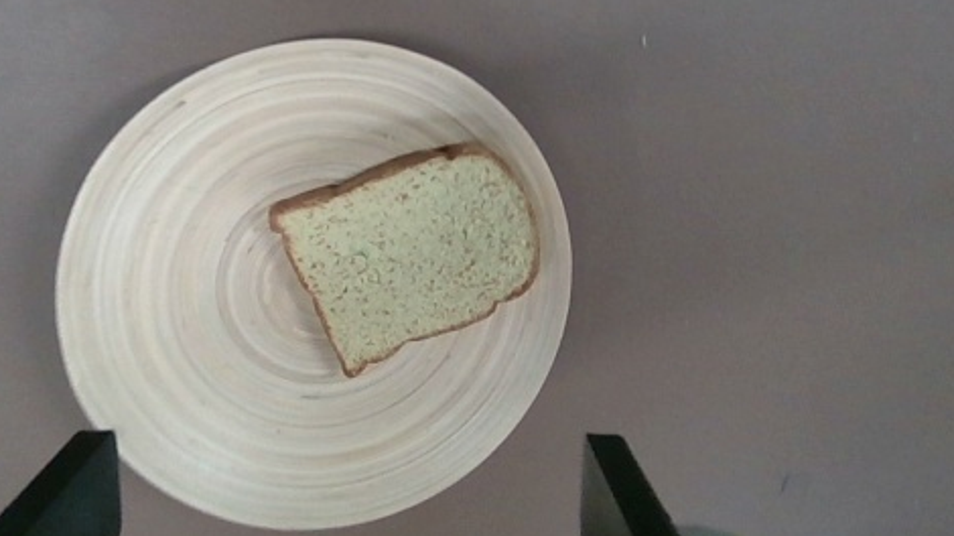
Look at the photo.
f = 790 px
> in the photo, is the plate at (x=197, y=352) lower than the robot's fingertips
no
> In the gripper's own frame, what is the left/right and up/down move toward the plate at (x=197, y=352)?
left 11.2 centimetres; down 6.6 centimetres
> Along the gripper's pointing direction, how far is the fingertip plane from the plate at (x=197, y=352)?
30.4 centimetres
